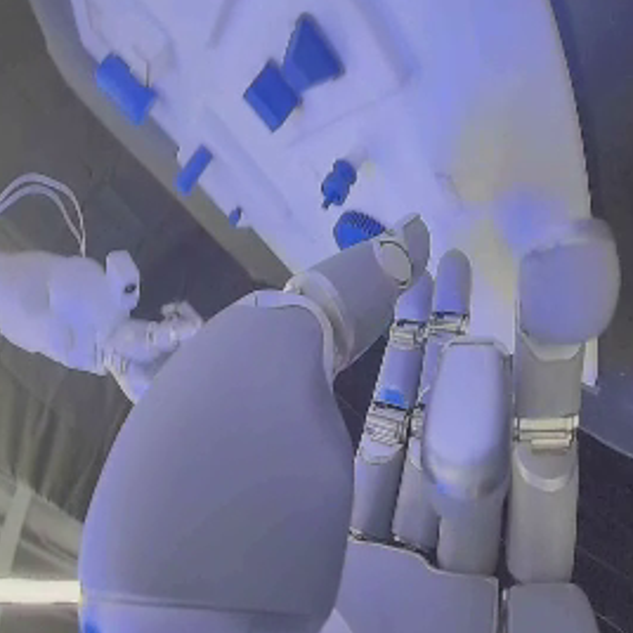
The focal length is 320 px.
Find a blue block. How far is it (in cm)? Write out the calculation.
Position in the image: (270, 93)
Opposite edges: (258, 78), (288, 115)
Apparent size = √((288 - 258)² + (115 - 78)²) = 48 px
Physical size ≈ 2.0 cm
Distance = focal length × physical size / apparent size = 320 × 2.0 / 48 = 13.3 cm
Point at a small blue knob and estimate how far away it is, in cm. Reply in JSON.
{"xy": [116, 81], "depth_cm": 22.3}
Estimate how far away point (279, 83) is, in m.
0.128
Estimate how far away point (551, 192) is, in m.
0.092
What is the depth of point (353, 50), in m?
0.096
